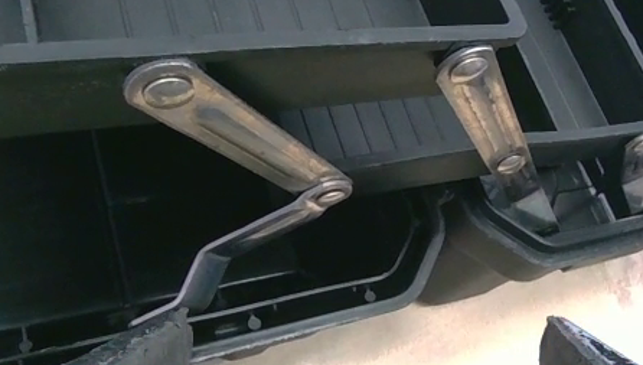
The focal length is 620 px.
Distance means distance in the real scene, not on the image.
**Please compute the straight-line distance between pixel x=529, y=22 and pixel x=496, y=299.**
I'd say 158 mm.

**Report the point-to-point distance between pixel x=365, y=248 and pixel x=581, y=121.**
102 mm

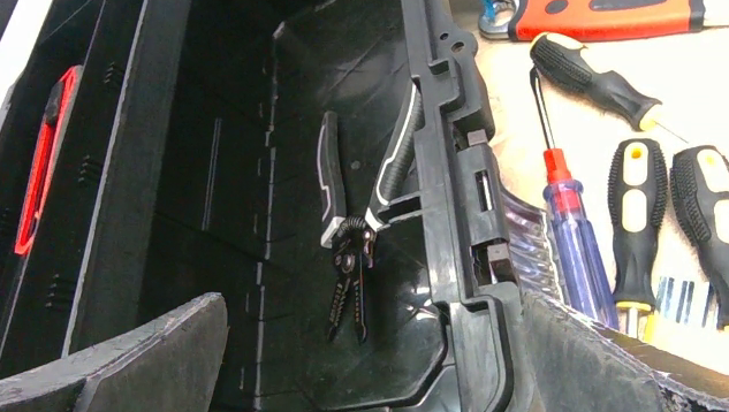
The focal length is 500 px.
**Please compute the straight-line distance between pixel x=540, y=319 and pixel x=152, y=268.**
I'd say 232 mm.

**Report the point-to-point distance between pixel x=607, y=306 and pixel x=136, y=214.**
217 mm

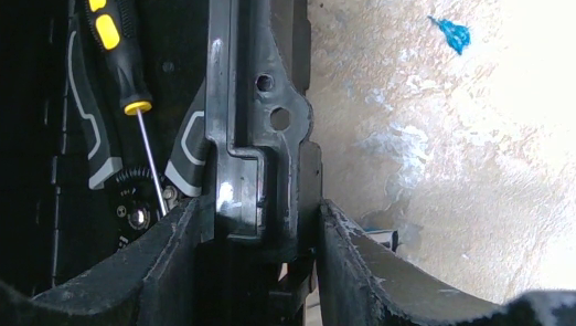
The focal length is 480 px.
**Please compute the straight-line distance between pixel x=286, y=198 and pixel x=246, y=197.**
I'd say 10 mm.

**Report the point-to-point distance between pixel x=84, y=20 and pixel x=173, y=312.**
198 mm

